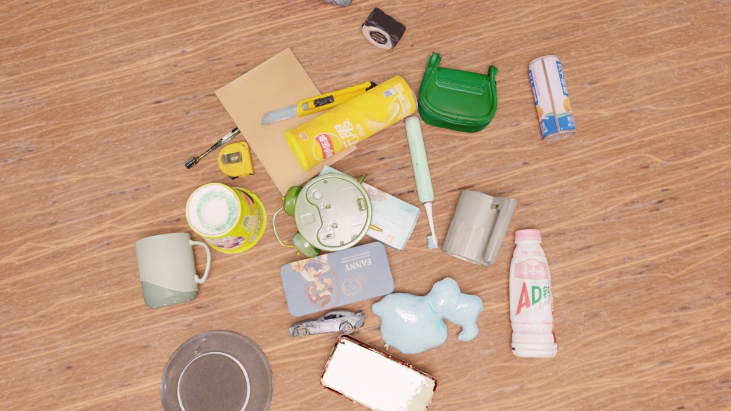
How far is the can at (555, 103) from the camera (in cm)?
87.7
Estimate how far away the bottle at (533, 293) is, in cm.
82.8
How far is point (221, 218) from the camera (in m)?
0.756
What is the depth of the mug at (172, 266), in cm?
82.0
